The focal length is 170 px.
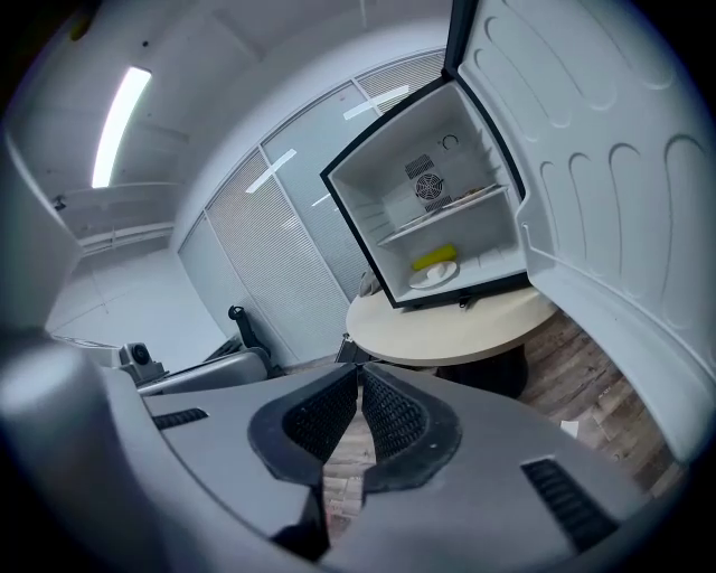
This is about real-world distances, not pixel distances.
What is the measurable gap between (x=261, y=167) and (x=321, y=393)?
2.053m

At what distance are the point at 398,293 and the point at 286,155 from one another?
5.584ft

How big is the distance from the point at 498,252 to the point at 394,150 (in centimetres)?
41.5

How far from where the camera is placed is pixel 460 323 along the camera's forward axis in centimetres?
34.1

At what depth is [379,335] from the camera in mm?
478

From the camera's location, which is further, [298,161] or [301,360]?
[301,360]

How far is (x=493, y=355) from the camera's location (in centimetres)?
24.5

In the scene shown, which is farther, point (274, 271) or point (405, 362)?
point (274, 271)

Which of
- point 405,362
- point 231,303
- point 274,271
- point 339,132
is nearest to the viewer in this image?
point 405,362

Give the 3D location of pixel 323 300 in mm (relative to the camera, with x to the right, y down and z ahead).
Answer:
(-367, 182, 1710)

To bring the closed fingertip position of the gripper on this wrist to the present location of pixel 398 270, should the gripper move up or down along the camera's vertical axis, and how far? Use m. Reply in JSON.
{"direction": "up", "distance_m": 0.094}

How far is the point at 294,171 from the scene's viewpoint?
1.359 meters

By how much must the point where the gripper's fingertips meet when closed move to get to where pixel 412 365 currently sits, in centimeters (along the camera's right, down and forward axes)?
(12.1, 12.7, 23.2)

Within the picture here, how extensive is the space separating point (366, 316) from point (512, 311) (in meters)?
0.471

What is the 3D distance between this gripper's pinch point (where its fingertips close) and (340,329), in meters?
1.752

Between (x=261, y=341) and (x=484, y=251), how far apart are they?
2.595 metres

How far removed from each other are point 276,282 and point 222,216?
1093 mm

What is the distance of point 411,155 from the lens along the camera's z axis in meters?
0.449

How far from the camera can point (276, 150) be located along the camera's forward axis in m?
1.316

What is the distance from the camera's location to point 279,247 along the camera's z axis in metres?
1.616

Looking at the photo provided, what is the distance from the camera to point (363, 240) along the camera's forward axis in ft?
1.516

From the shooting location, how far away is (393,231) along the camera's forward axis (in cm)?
59.0

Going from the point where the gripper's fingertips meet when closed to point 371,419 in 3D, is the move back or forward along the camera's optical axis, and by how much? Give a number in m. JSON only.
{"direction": "back", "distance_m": 0.019}

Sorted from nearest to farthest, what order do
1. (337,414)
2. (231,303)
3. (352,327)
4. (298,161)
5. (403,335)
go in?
(337,414) < (403,335) < (352,327) < (298,161) < (231,303)

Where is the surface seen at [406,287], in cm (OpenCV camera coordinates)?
(14.8, 1.4, 52.2)

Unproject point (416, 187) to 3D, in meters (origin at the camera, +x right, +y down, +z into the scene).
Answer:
(0.185, -0.309, 0.491)

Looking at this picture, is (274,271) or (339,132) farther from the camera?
(274,271)
